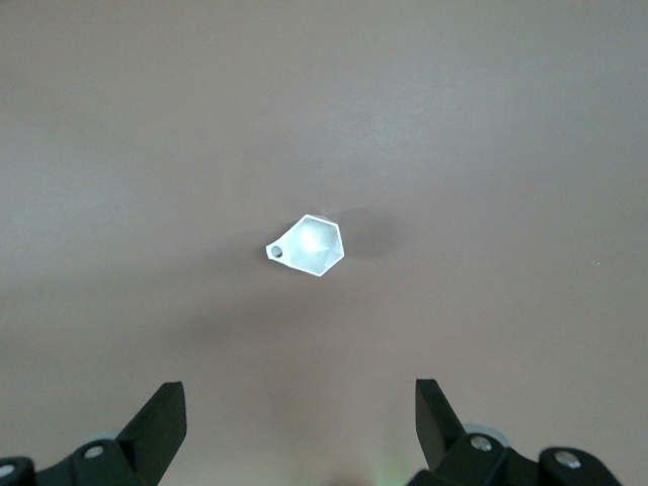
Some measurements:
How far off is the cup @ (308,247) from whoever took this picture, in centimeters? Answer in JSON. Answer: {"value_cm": 62.0}
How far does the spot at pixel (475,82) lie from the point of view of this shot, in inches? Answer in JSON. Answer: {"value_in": 22.5}
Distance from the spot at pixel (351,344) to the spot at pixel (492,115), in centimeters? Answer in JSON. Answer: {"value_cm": 42.1}
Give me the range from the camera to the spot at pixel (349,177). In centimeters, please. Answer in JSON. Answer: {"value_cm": 60.8}
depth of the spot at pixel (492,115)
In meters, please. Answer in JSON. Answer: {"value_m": 0.578}
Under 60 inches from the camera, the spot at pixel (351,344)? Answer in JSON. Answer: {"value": true}
